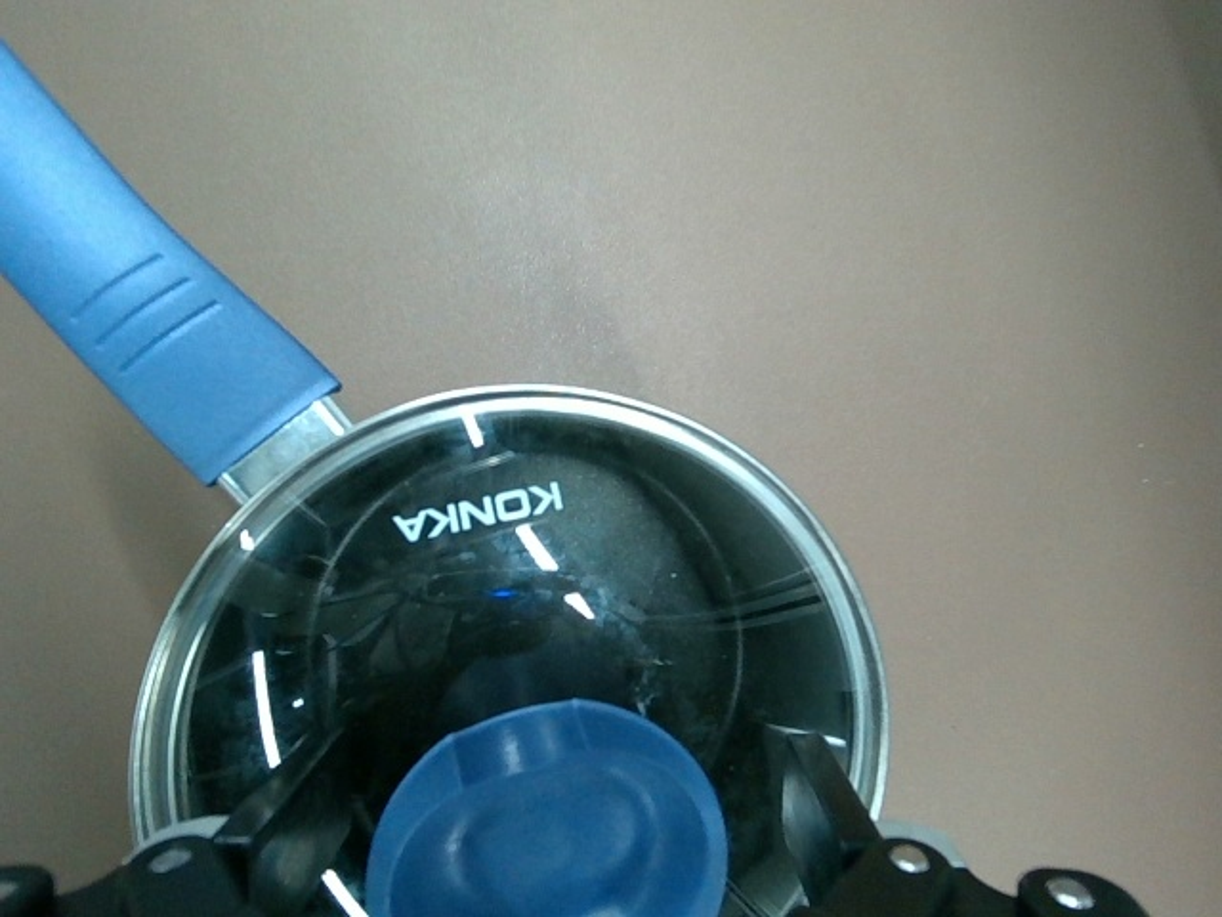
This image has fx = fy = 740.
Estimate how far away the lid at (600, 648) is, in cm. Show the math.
Actual size ≈ 16.2 cm
Opposite edges: (159, 636), (876, 657)
Size in the image = √((876 - 159)² + (657 - 636)²) = 717 px
Depth = focal length × actual size / size in the image = 740 × 16.2 / 717 = 16.7 cm
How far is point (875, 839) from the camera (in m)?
0.112
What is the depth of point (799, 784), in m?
0.137
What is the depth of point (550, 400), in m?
0.170
